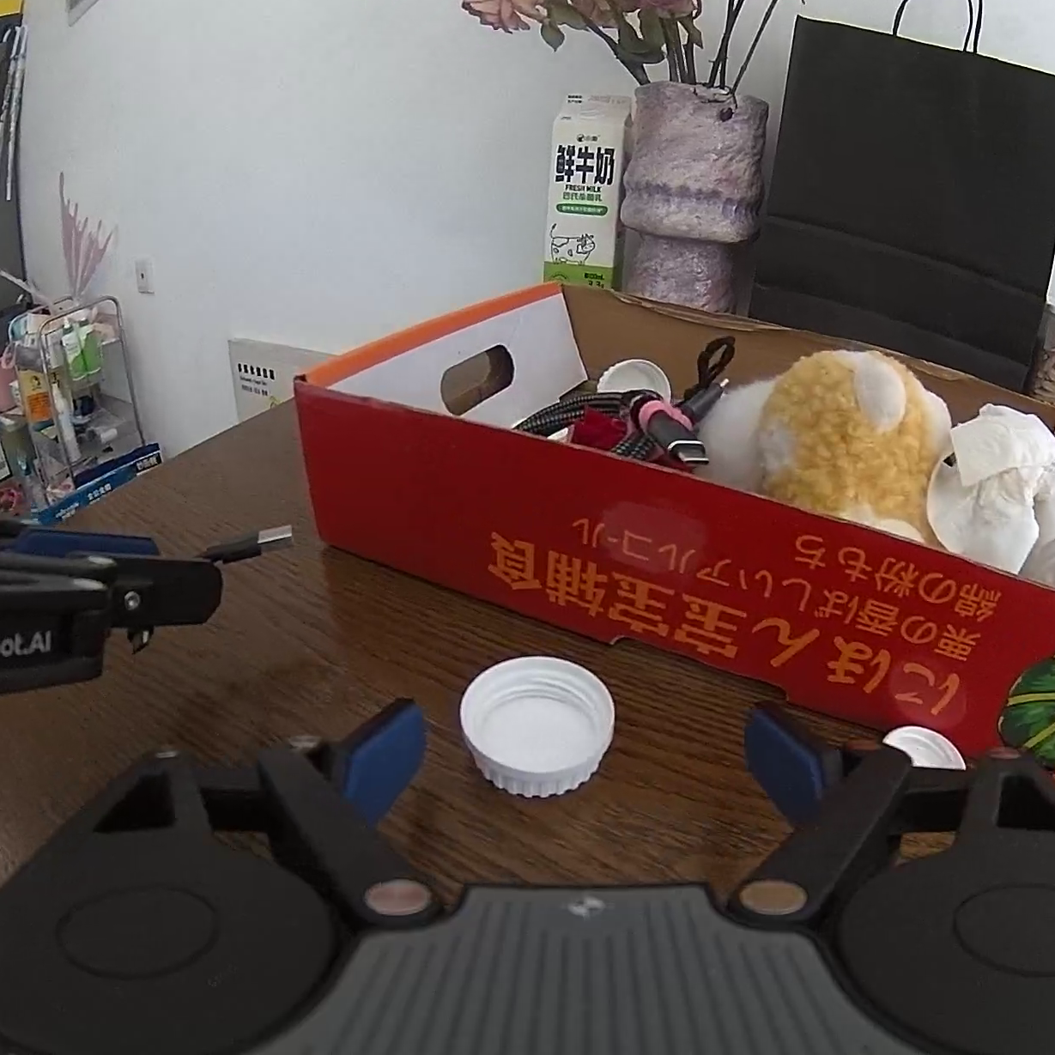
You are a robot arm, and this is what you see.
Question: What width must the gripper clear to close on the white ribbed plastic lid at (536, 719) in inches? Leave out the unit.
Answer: 1.6

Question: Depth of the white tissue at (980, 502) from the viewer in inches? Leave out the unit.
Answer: 6.4

